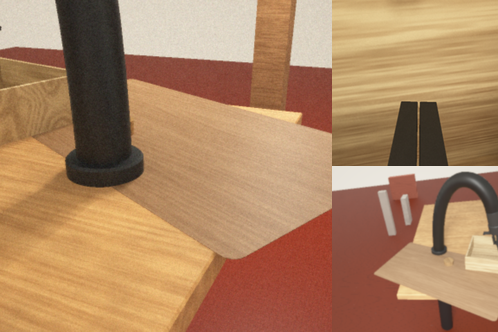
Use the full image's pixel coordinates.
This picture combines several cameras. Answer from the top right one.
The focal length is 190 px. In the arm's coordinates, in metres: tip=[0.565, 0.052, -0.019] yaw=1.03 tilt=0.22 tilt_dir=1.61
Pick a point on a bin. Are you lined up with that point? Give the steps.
Bin: at (418, 55)
Going straight down, the gripper lands at: (407, 74)
Gap right in the image ≈ 0.008 m
Gap up in the image ≈ 0.015 m
Image right, in the arm's axes = (cos(yaw), sin(yaw)) = (cos(1.03), sin(1.03)) = (0.515, 0.857)
Image up, in the arm's axes = (-sin(yaw), cos(yaw)) = (-0.857, 0.515)
Move = gap right × image right + gap up × image up = 0.008 × (0.515, 0.857) + 0.015 × (-0.857, 0.515) = (-0.009, 0.015) m
Goal = tip + move = (0.565, 0.052) + (-0.009, 0.015) = (0.556, 0.067) m
Length of the move = √((-0.009)² + 0.015²) = 0.017 m
Lined up (within 0.02 m)? 0.017 < 0.02, so yes
